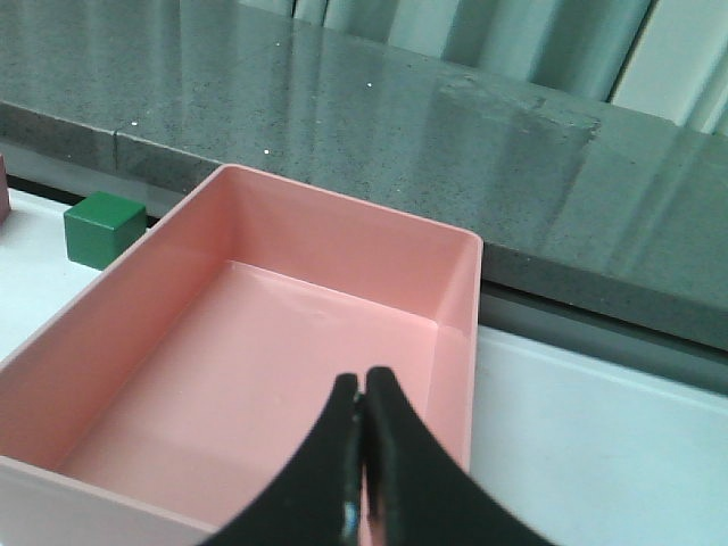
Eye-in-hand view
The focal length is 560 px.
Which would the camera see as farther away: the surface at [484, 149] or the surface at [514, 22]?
The surface at [514, 22], by depth.
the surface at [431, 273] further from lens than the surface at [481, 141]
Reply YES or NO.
NO
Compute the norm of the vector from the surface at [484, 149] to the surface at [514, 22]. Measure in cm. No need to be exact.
~44 cm
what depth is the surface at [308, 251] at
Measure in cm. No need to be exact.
53 cm, roughly.
